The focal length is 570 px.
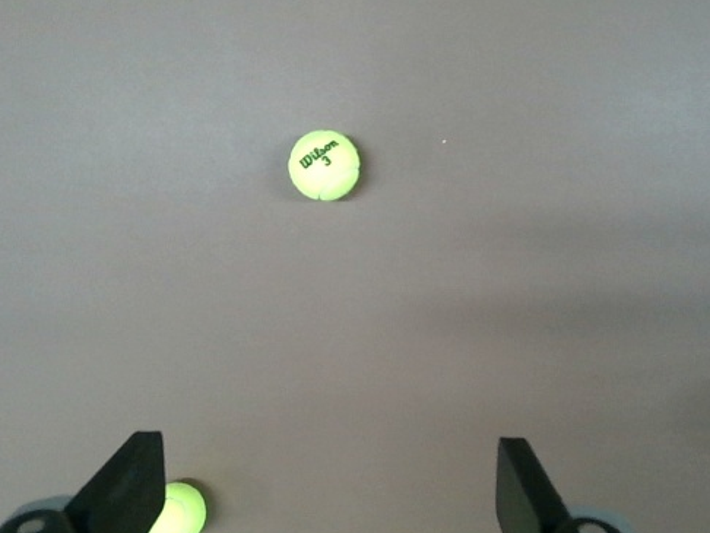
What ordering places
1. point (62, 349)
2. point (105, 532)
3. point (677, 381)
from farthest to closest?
point (62, 349) > point (677, 381) > point (105, 532)

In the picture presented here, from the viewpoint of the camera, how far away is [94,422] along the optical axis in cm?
65.8

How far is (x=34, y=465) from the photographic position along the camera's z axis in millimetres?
673

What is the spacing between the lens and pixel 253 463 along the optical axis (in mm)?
654

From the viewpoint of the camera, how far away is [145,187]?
606 millimetres

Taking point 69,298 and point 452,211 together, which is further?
point 69,298

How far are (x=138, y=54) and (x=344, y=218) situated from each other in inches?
10.68

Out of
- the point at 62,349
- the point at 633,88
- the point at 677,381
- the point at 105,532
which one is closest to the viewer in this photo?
the point at 105,532

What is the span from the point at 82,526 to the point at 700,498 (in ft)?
2.31

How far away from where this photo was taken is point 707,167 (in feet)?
1.85

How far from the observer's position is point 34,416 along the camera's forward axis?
66.2 cm

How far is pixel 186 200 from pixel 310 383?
0.787ft

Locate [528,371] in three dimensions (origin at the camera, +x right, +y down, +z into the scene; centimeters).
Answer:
(18.8, 11.4, 61.3)

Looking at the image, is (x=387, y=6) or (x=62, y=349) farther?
(x=62, y=349)

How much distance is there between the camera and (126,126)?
23.45 inches

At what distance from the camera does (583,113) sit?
22.12 inches

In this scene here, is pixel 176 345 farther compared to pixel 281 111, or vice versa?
pixel 176 345

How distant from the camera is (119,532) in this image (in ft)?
0.42

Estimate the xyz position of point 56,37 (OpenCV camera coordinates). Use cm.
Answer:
(-31.0, -23.8, 58.4)

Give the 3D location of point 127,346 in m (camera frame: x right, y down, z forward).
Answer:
(-0.254, 0.090, 0.639)

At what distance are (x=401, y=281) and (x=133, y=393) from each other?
12.97 inches

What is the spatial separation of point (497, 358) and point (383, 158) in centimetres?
24.7

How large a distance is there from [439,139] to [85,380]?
476mm
